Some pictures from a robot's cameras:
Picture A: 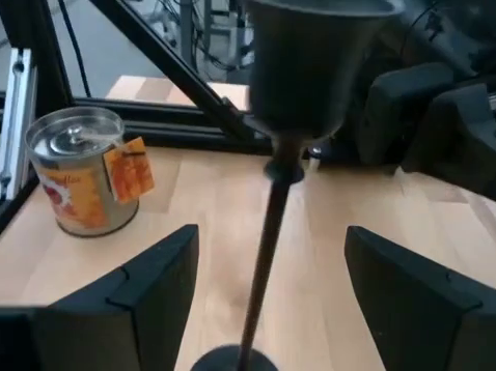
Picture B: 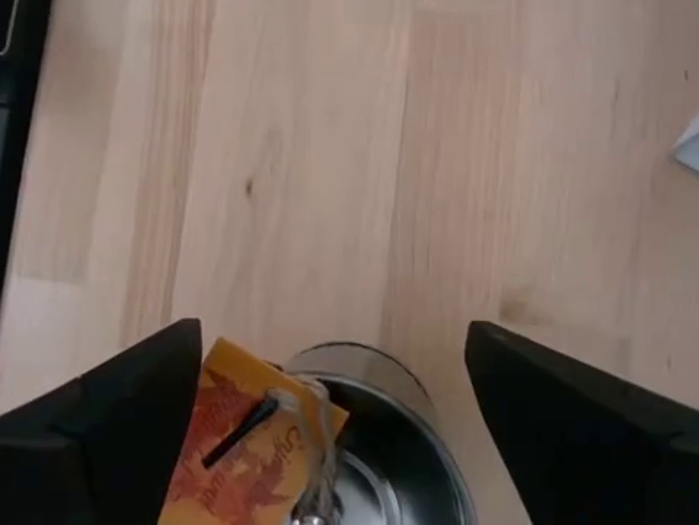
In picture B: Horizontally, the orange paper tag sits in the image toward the left.
